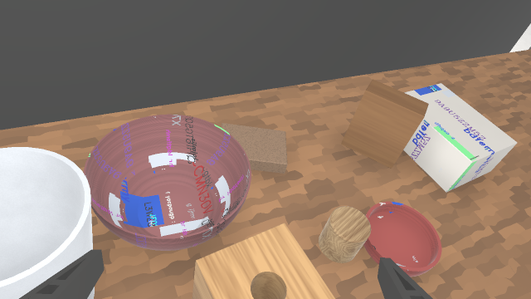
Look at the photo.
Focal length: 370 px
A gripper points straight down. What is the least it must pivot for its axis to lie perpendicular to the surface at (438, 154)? about 90°
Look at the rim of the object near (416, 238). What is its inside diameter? about 68 mm
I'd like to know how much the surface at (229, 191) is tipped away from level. about 54°
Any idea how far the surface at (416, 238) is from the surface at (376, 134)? about 117 mm
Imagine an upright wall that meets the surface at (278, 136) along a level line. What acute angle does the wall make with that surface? about 90°
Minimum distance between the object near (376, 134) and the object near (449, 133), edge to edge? about 15 mm
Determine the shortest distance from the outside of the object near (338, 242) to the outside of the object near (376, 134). about 114 mm
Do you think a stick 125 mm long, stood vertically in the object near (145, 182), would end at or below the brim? no
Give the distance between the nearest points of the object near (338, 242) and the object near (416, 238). about 7 mm
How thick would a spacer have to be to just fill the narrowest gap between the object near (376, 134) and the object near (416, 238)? about 61 mm
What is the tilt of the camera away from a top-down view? about 45°
